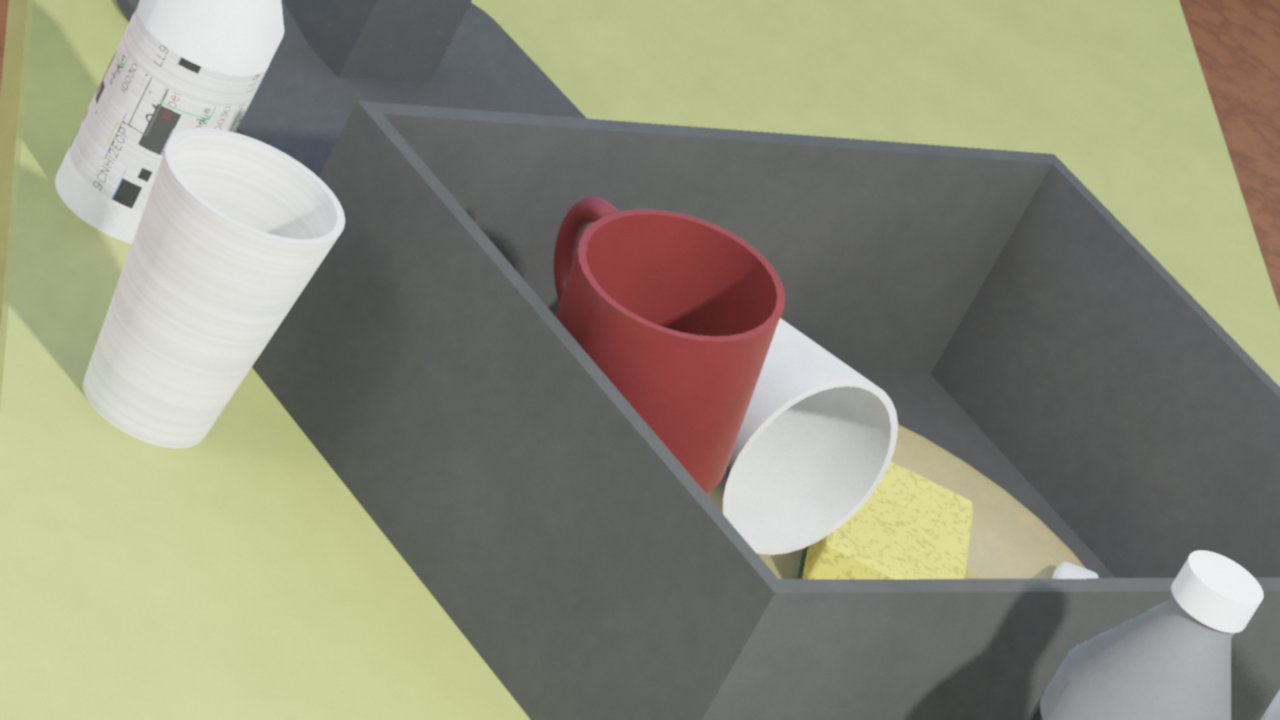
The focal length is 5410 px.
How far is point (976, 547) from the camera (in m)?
2.281
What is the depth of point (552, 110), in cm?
245.0
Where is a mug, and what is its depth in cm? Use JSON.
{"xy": [670, 321], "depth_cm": 210.5}
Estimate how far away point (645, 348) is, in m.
2.020
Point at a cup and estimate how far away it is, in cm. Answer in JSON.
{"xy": [206, 282], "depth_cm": 202.0}
